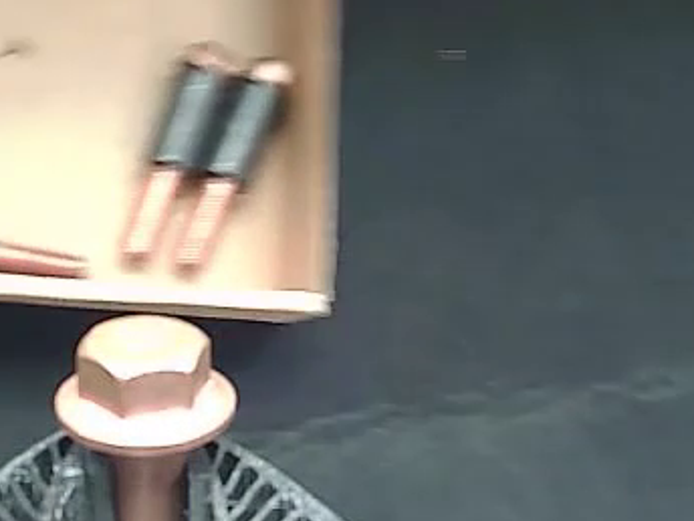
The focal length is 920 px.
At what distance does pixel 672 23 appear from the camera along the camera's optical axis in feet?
1.284

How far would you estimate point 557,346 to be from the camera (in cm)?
34.9

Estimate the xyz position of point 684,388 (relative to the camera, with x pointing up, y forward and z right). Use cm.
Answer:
(-4.9, 36.6, 12.6)

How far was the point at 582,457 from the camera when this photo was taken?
1.133 ft

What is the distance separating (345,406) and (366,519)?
0.039 metres

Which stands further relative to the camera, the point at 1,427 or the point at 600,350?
the point at 600,350

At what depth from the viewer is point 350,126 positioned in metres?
0.332

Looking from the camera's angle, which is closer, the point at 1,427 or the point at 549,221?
the point at 1,427

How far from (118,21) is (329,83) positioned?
0.254 feet

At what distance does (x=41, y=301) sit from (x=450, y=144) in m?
0.160

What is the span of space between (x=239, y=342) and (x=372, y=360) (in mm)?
48

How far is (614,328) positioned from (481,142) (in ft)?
0.280

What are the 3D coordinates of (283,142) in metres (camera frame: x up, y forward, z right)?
(0.040, 0.312, -0.021)

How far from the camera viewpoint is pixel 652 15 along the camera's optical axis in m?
0.388

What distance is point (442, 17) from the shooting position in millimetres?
353

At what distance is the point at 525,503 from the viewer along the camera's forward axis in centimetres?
33.4

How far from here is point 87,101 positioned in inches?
11.47

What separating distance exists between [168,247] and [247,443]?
7.0cm

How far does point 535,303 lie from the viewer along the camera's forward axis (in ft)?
1.143

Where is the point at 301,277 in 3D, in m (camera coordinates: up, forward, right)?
(-0.005, 0.297, -0.015)

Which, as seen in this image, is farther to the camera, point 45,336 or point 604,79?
point 604,79
